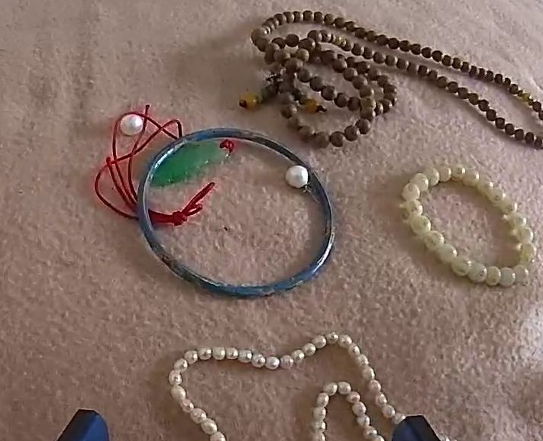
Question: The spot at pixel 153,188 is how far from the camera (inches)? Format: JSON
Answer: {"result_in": 6.4}

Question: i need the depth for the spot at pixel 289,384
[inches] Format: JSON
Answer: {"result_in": 5.4}

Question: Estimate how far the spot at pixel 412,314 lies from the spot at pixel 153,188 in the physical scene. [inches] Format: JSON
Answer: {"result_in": 4.0}

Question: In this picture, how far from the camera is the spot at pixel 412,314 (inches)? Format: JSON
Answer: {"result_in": 6.2}

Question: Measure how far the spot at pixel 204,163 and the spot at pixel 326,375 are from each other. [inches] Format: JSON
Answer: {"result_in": 3.4}

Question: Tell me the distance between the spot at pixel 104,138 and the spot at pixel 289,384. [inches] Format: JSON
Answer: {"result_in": 4.5}

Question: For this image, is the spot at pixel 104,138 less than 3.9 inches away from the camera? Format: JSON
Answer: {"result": false}

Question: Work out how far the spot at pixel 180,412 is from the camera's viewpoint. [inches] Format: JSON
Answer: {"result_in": 4.9}

